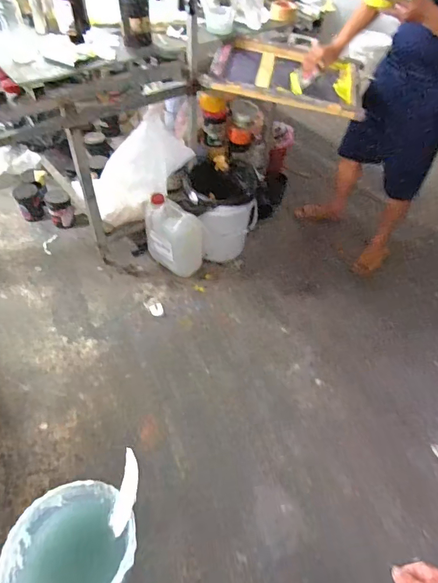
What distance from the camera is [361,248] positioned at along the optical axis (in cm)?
175.5

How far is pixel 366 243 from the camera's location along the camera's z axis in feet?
5.737

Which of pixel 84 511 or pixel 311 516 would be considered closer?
pixel 84 511

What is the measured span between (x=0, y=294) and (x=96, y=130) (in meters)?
0.881

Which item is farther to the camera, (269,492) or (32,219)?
(32,219)

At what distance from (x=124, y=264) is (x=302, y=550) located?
1174 mm

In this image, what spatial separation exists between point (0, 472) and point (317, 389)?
994mm

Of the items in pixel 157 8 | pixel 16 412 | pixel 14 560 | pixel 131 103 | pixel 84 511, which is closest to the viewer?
pixel 14 560

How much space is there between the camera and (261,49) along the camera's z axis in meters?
1.441

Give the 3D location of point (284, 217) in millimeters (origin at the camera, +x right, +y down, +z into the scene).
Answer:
(318, -357, 1912)

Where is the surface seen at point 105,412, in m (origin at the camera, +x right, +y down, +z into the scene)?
(-0.359, 0.382, 1.322)

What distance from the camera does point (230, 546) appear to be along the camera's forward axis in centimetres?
112.6

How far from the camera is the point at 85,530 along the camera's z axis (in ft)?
1.390

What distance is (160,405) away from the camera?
1339 mm

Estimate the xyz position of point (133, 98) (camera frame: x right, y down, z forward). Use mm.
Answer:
(-420, -950, 1966)

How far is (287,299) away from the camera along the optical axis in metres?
1.576

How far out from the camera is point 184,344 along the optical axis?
4.916ft

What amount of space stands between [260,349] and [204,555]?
25.05 inches

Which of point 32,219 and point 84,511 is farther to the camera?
point 32,219

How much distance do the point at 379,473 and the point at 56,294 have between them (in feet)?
4.227

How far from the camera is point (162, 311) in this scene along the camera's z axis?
1576 mm

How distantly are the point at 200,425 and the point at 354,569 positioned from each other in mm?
560

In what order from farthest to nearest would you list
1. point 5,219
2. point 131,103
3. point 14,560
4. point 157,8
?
point 131,103, point 5,219, point 157,8, point 14,560
